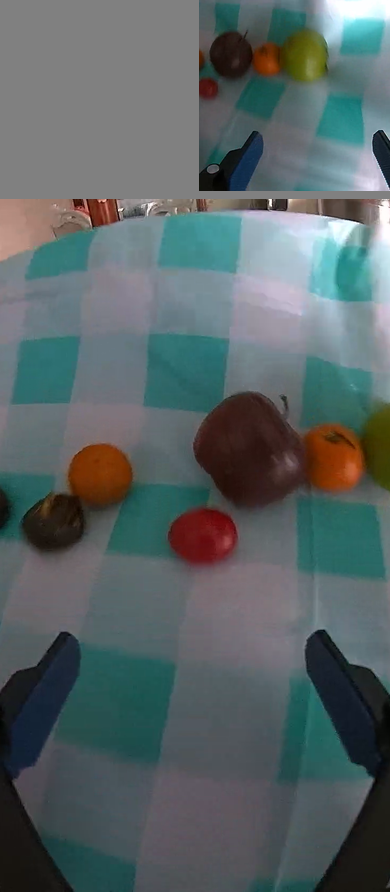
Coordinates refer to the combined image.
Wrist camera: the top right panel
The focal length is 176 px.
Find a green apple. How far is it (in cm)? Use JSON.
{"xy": [305, 55], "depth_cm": 22.0}
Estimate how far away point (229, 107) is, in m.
0.237
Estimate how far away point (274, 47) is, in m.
0.247
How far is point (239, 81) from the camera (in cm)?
26.2
